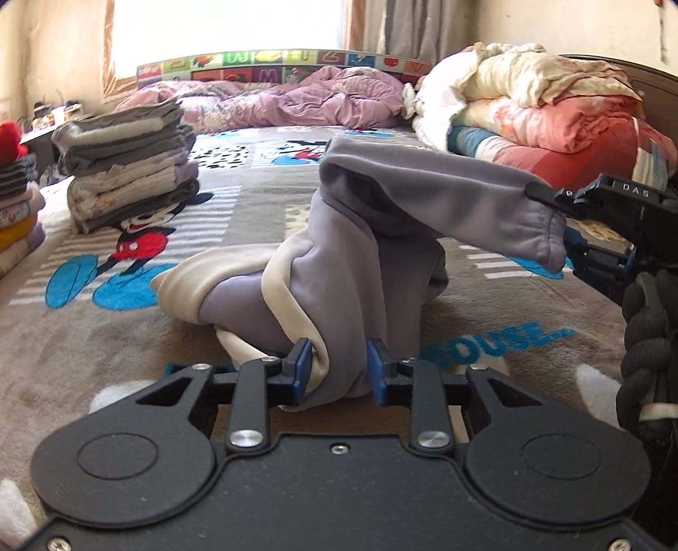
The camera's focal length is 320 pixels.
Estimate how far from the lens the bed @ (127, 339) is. The camera is 22.4cm from the bed @ (127, 339).
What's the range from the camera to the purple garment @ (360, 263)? It's 17.5cm away.
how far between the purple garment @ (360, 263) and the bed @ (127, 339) Best guess: 21.0cm.
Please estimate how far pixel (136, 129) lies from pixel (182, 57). Close to 136.5cm.
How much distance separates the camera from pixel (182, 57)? 125.7cm from the camera.
